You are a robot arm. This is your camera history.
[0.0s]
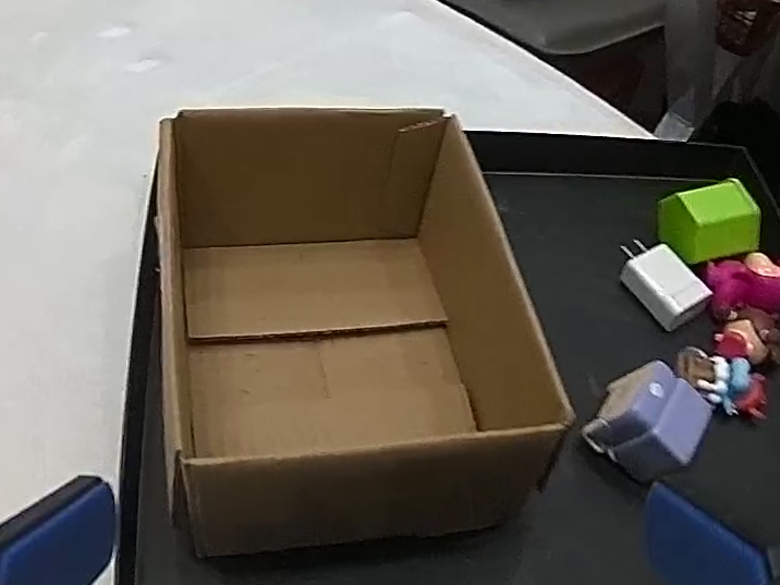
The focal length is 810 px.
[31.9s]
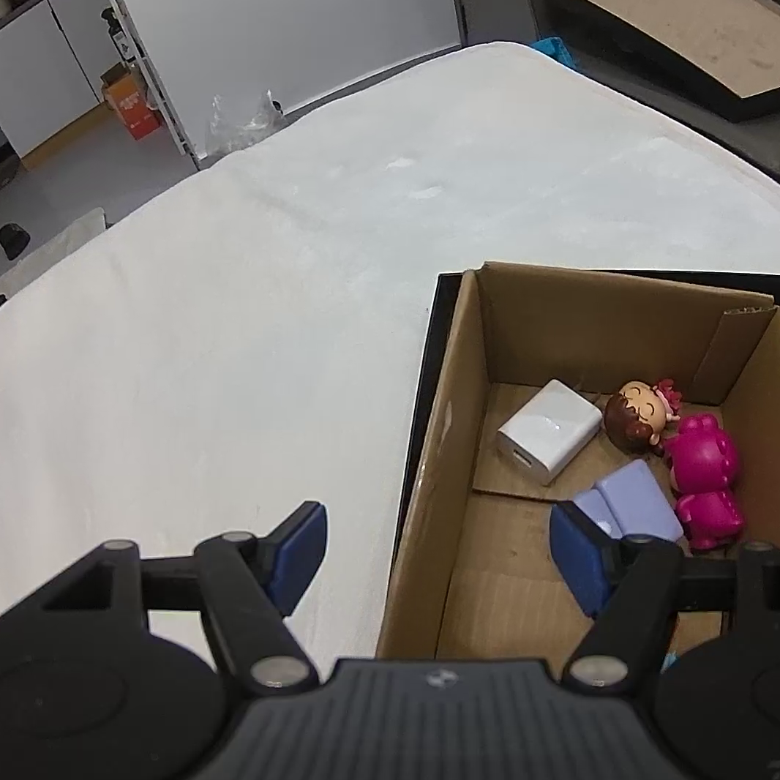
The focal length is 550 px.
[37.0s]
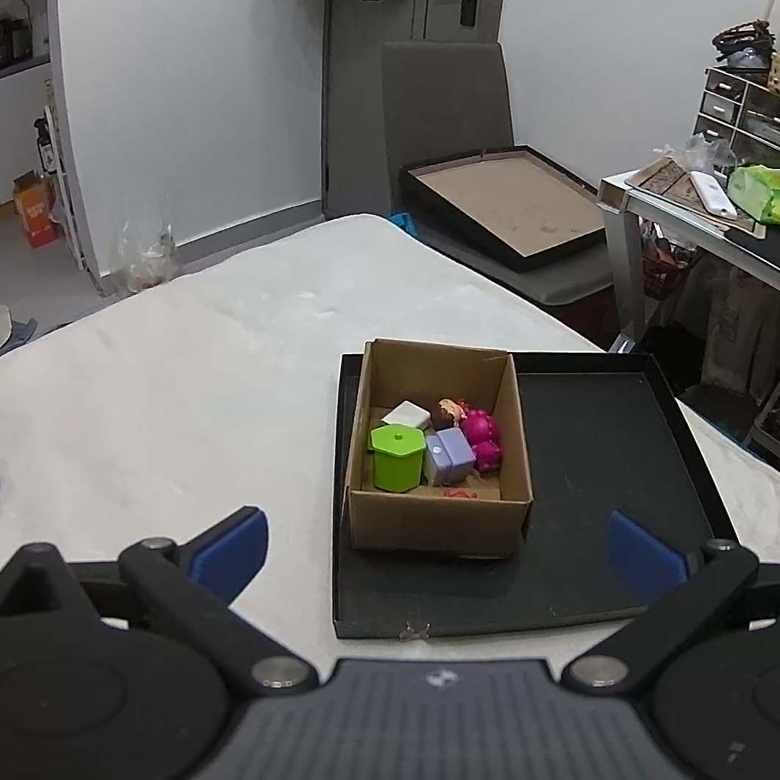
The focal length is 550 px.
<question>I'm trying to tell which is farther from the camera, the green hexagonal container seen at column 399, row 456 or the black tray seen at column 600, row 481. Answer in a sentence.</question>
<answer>The black tray, it's more distant.</answer>
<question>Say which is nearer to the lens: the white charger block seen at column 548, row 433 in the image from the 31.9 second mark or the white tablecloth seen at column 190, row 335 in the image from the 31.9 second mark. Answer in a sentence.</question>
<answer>That would be the white charger block.</answer>
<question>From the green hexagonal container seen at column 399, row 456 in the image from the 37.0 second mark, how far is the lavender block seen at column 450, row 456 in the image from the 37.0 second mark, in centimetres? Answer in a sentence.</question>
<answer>It's about 5.4 cm.</answer>
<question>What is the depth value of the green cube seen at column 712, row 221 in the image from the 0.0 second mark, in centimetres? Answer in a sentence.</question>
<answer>It's roughly 46.9 cm from the lens.</answer>
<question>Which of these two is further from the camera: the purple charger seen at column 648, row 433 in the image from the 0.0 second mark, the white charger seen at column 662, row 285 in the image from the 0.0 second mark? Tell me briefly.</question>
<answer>The white charger.</answer>
